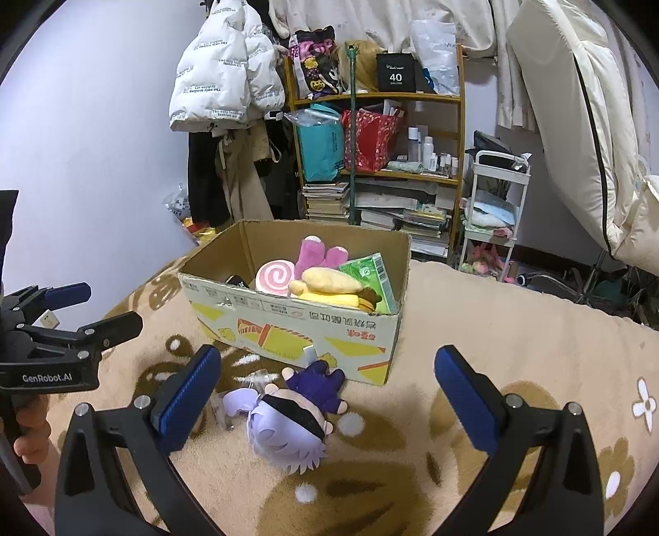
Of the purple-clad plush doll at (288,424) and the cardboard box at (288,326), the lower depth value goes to the purple-clad plush doll.
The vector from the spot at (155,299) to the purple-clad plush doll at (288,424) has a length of 16 inches.
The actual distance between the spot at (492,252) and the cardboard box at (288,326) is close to 44 inches.
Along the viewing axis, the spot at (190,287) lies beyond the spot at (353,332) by 2 inches.
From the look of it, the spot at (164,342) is 12 inches from the camera.
